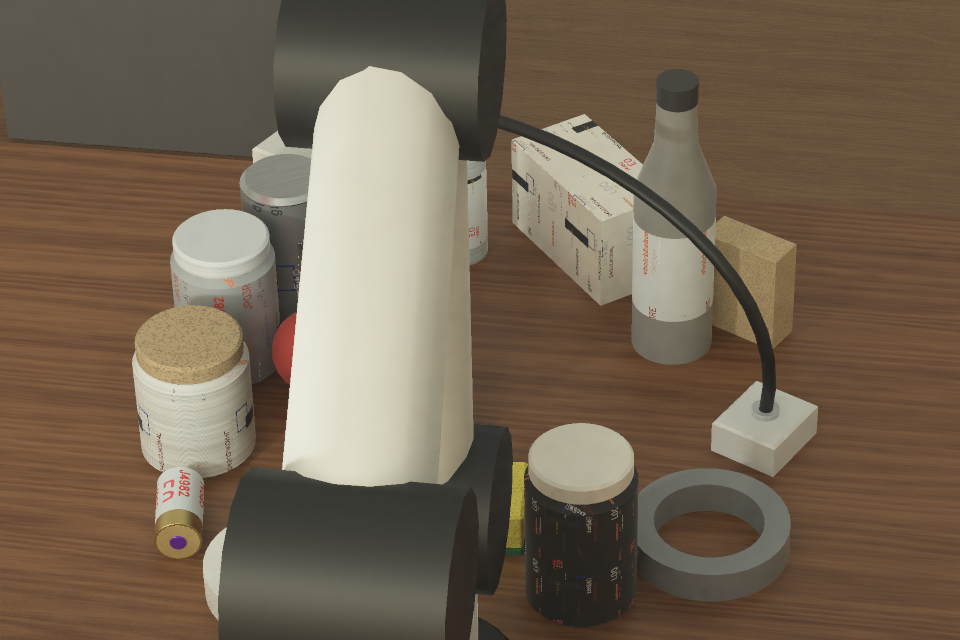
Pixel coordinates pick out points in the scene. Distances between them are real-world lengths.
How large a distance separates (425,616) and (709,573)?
61.6 centimetres

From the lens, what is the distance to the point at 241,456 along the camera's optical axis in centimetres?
219.9

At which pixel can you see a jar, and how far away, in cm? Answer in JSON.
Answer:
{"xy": [581, 525], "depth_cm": 200.6}

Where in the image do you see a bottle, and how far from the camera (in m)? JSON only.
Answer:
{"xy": [660, 246], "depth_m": 2.230}

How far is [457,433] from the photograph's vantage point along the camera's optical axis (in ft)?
6.027

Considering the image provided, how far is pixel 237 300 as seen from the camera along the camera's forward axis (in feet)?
7.296

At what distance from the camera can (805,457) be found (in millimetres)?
2205

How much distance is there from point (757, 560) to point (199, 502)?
15.25 inches

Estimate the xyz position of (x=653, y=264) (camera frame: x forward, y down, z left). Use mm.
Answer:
(2242, -40, -126)

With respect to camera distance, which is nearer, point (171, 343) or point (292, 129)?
point (292, 129)

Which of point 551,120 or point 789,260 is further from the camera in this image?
point 551,120

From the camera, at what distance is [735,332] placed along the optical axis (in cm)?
231.7

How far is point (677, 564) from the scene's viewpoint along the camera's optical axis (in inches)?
81.91

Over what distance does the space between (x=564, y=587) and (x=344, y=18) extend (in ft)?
1.715

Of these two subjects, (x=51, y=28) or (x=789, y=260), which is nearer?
(x=789, y=260)

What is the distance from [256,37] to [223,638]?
2556mm

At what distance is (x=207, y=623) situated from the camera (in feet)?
6.819

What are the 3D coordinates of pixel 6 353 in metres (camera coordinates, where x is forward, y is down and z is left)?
(2.319, 0.025, 0.355)

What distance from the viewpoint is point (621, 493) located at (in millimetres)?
2011
